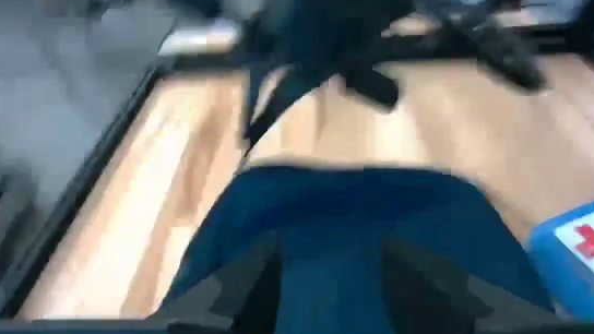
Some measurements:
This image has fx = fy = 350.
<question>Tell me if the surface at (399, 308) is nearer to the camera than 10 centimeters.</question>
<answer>Yep.</answer>
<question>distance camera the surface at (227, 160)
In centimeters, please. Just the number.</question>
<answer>47.7</answer>
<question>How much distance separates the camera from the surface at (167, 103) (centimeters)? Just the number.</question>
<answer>60.6</answer>
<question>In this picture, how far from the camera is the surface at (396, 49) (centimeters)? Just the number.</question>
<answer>61.4</answer>
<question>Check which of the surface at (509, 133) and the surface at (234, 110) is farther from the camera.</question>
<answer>surface at (234, 110)</answer>
